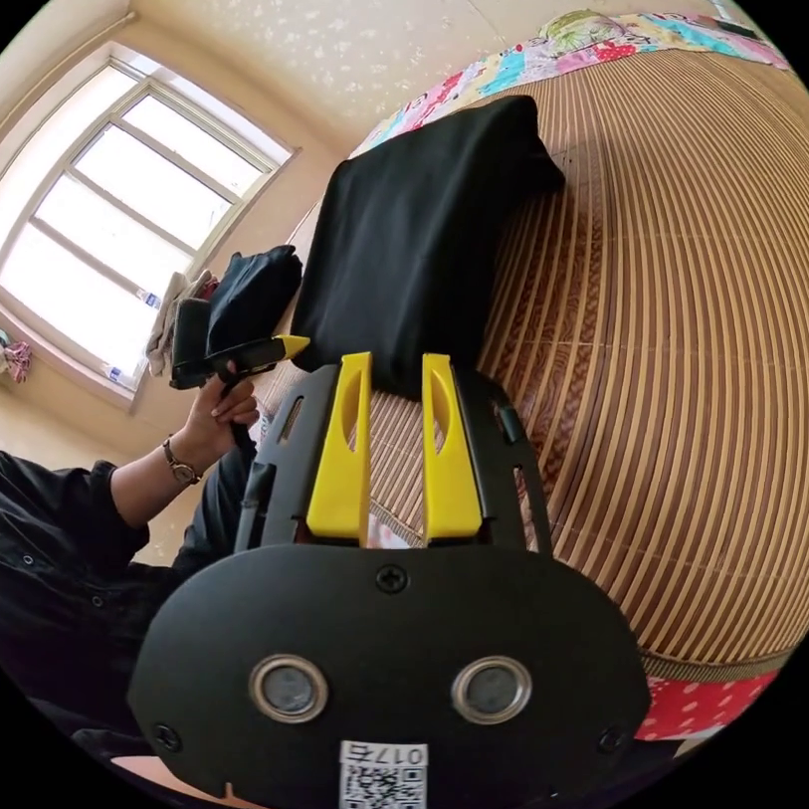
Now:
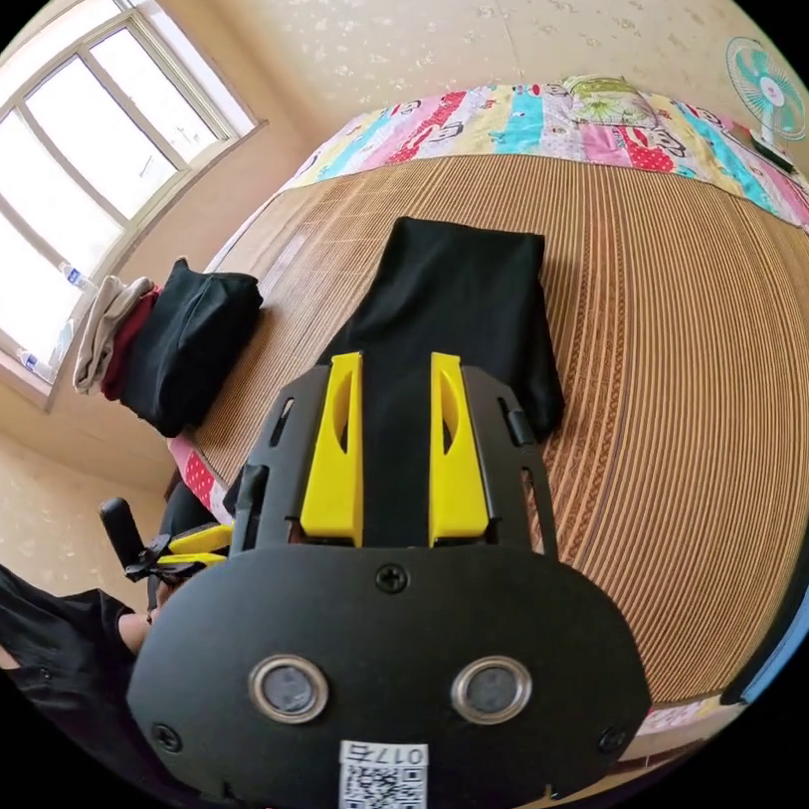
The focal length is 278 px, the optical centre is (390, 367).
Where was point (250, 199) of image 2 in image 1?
[301, 216]
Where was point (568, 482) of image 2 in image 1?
[536, 321]
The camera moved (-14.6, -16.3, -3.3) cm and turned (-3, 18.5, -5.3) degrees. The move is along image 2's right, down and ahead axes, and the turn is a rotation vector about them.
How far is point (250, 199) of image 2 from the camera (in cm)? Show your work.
Match in image 1: (301, 216)
Lens distortion: too large to triangulate
Depth ≈ 144.1 cm
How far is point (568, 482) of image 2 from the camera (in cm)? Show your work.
Match in image 1: (536, 321)
Lens distortion: too large to triangulate
Depth ≈ 25.3 cm
